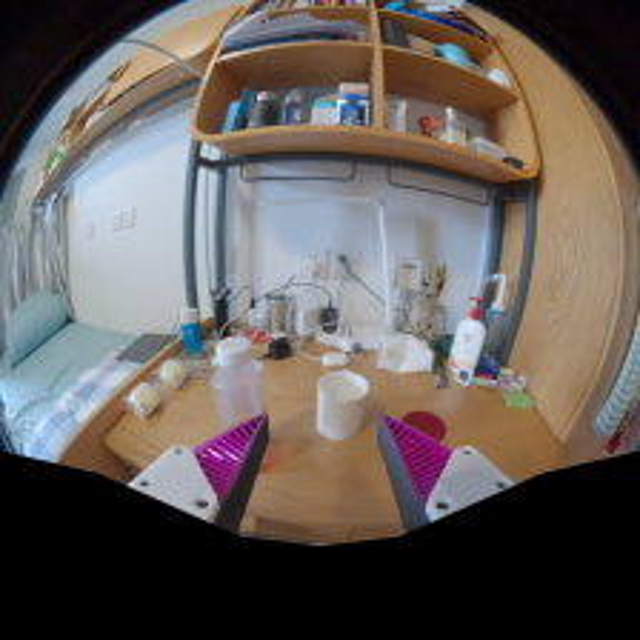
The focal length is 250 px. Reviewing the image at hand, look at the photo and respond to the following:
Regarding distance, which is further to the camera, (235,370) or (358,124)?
(358,124)

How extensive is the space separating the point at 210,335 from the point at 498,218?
920 millimetres

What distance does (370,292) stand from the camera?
0.726 metres

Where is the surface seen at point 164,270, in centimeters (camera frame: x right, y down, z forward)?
(-58.1, -18.2, 78.2)

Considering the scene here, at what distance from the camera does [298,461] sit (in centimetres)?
32.0

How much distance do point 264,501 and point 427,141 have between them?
0.635m

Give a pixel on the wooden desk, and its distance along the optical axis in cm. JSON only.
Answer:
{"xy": [315, 487], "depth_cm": 27.8}

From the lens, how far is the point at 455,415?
0.404 metres

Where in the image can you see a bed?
[58,372]

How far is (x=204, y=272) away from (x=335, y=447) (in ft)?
2.193

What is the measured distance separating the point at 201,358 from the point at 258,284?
1.004 feet

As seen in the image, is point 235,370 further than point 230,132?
No

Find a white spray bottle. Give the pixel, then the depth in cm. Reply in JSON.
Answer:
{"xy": [467, 347], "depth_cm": 50.7}

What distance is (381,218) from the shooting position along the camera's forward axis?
1.911 ft

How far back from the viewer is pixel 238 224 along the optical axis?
698 mm

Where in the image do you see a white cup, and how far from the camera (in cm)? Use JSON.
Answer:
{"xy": [341, 404], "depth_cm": 32.9}

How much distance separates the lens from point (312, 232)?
2.244ft

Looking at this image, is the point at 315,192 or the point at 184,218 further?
the point at 315,192

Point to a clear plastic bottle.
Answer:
[238,375]

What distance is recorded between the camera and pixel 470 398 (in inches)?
17.73

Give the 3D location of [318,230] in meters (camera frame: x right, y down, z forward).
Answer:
(-0.007, -0.253, 0.680)

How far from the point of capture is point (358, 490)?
274 millimetres
